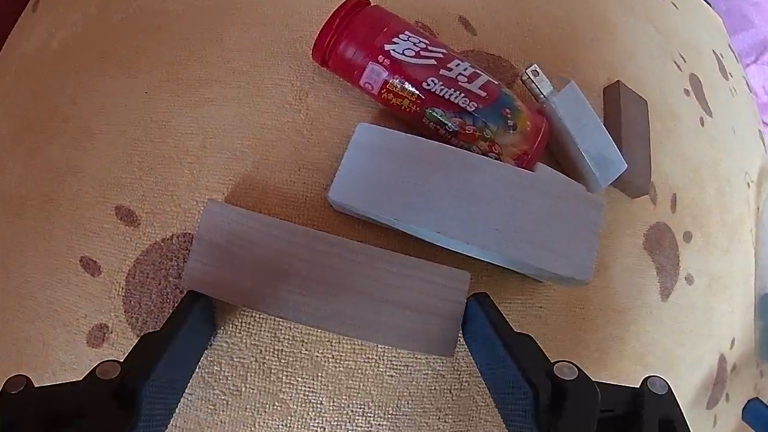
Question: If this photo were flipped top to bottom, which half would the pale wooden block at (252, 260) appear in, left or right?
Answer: Left

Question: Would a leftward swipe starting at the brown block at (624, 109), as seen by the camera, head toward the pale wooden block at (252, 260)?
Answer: Yes

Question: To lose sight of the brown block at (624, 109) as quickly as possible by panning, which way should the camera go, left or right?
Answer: Left

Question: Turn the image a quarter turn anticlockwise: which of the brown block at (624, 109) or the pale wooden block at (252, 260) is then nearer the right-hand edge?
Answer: The pale wooden block

